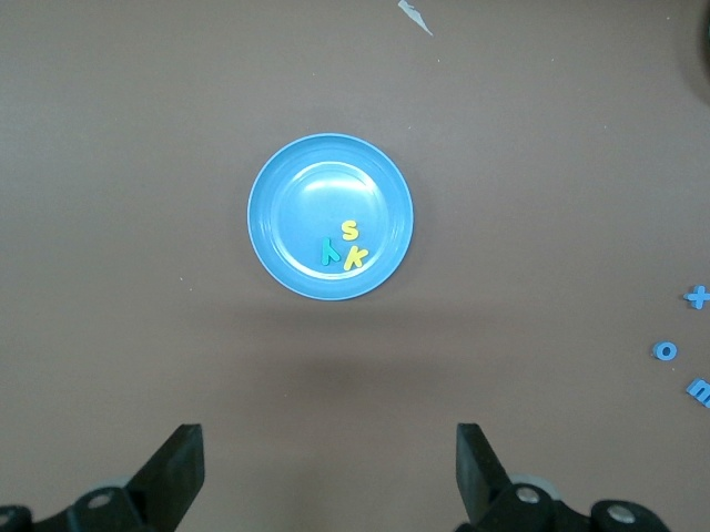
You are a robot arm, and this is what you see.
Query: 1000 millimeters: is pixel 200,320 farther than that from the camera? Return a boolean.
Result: false
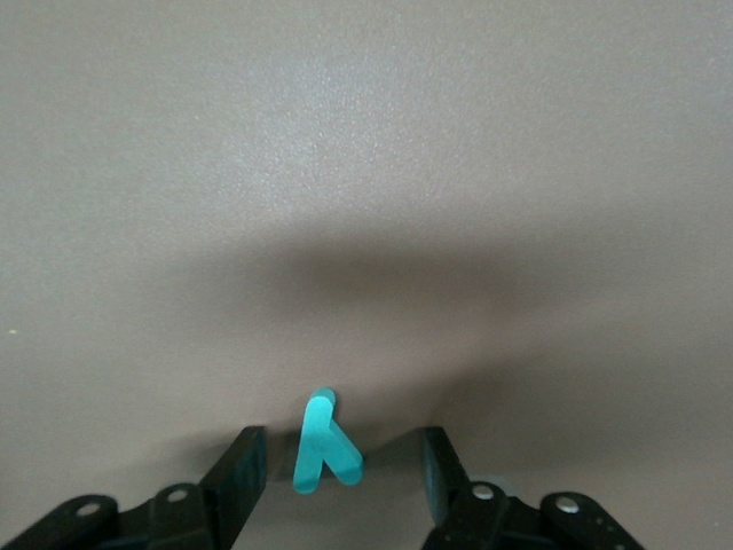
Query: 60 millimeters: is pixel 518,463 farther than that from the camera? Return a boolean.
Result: true
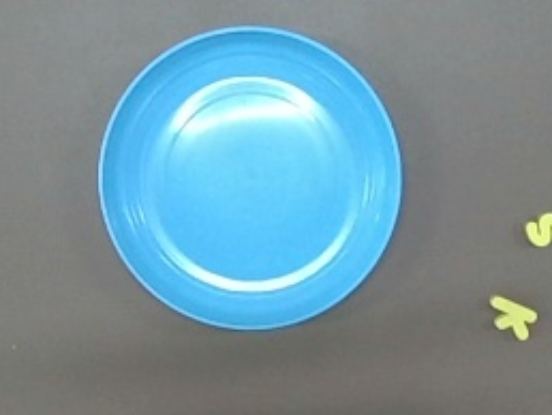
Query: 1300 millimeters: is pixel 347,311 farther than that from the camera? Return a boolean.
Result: false
